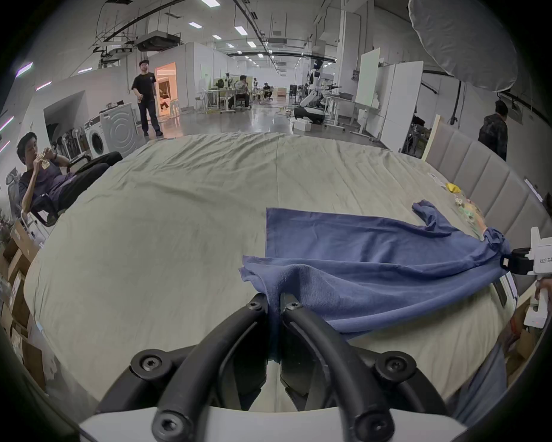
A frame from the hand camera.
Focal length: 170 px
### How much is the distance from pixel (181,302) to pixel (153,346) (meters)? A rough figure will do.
Approximately 0.09 meters

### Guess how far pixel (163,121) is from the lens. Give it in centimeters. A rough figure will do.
Approximately 417 centimeters

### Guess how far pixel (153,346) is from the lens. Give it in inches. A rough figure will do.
Approximately 6 inches

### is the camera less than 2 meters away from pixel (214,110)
No

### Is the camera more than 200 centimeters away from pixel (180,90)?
Yes

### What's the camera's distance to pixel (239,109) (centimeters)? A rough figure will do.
Approximately 453 centimeters

